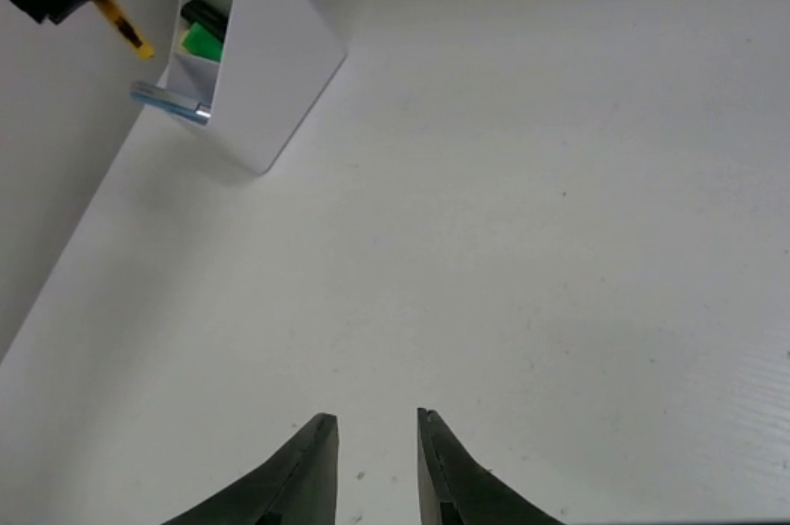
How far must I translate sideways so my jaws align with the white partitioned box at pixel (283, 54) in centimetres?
left by 9 centimeters
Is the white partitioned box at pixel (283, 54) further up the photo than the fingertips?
yes
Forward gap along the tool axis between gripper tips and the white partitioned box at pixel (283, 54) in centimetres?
42 centimeters
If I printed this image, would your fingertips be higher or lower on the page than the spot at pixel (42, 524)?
higher
